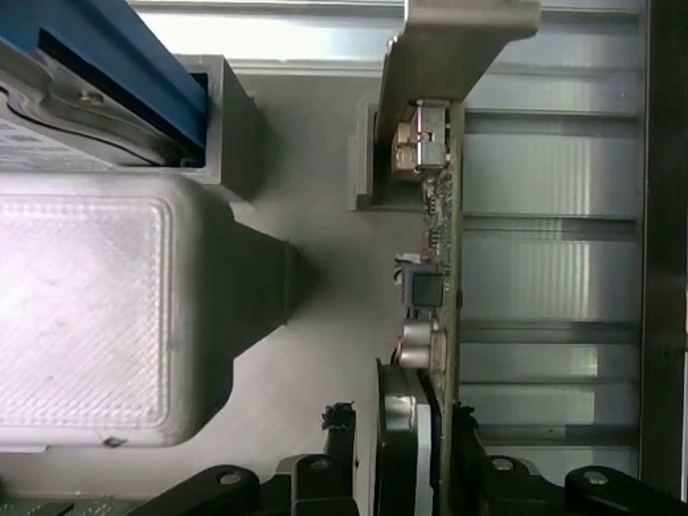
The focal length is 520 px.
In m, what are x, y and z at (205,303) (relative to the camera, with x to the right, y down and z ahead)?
(-0.015, 0.005, 0.056)

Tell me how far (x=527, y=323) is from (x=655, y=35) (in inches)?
4.39

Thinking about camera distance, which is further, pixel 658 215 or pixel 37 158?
pixel 658 215

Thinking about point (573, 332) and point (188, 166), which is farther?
point (573, 332)

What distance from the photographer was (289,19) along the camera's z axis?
0.20m

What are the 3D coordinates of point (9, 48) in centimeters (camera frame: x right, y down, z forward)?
(-4.8, -3.0, 7.7)

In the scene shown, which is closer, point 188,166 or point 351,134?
point 188,166

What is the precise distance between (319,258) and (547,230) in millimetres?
87

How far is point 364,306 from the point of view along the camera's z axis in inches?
7.58

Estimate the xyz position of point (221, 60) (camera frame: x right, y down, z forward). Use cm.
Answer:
(-3.6, -5.8, 15.5)

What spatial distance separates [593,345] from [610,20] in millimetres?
124

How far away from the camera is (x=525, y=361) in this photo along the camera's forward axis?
195 mm

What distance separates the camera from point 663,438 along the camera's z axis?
0.579 feet

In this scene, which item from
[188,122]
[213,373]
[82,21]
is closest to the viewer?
[213,373]

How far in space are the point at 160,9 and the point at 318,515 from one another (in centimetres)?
19.1

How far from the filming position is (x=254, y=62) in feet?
0.66

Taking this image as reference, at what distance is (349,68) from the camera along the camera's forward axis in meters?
0.20

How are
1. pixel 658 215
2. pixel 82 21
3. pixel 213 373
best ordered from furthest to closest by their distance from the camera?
pixel 658 215, pixel 82 21, pixel 213 373

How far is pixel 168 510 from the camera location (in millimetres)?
88

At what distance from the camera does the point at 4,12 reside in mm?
72

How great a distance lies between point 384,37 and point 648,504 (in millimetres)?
172

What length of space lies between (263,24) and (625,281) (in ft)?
0.55

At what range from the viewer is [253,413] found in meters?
0.19
